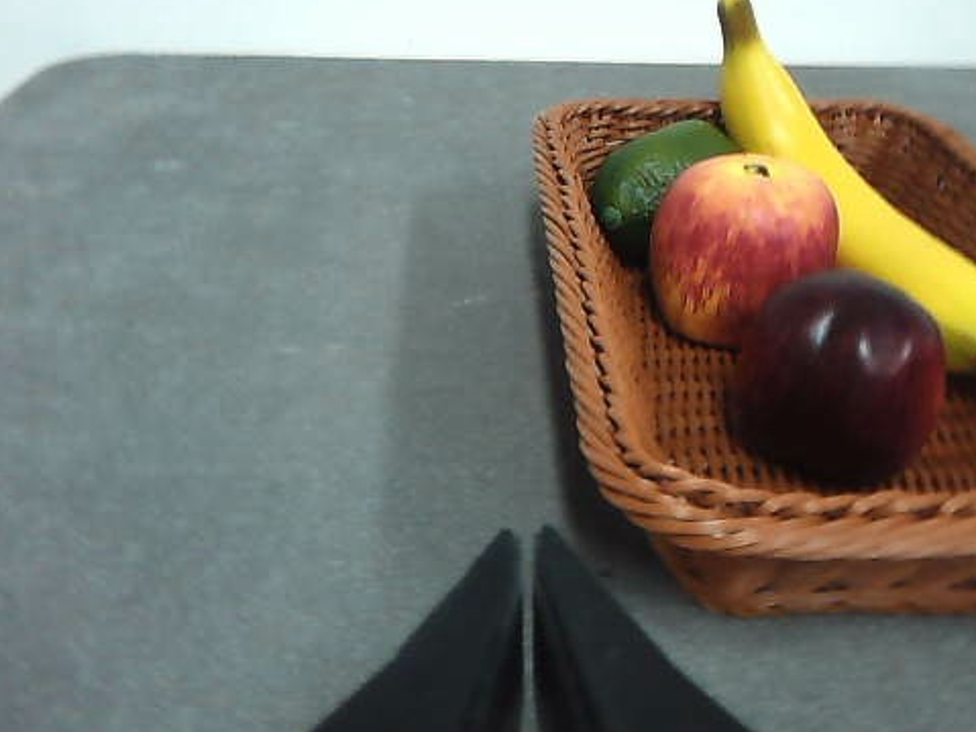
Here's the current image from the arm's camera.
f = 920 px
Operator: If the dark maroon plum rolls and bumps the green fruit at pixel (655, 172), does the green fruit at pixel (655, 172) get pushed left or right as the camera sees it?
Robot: left
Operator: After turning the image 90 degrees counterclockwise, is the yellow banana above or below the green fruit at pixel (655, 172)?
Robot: above
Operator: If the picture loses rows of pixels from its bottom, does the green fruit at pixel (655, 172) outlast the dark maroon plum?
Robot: yes
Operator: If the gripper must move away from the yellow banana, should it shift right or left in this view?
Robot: left
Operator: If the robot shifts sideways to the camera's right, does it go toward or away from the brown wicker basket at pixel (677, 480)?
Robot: toward
